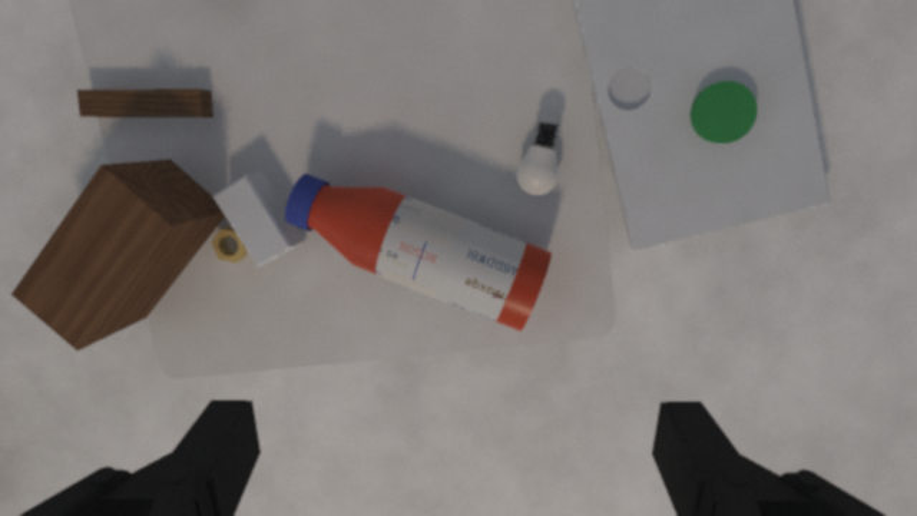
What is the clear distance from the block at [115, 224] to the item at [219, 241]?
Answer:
Roughly 0.006 meters.
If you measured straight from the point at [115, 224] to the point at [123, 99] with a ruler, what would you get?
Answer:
Roughly 0.085 meters.
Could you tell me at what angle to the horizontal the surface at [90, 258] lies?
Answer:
Roughly 0 deg.
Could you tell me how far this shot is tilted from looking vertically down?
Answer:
Roughly 14 deg.
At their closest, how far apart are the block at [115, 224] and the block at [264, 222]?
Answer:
Roughly 0.007 meters.
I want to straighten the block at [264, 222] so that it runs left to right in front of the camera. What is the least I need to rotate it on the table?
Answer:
Roughly 59 deg.
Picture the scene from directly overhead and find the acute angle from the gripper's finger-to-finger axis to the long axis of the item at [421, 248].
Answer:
Roughly 20 deg.
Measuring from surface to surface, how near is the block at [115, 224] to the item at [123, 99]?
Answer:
Roughly 0.025 meters.
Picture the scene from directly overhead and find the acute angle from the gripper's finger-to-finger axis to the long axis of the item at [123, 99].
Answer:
Roughly 0 deg.
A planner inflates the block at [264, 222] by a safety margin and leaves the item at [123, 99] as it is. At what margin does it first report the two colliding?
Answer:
Roughly 0.042 meters.
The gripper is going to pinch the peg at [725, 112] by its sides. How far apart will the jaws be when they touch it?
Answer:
Roughly 0.031 meters.
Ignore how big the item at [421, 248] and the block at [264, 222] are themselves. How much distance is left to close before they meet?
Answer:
Roughly 0.007 meters.
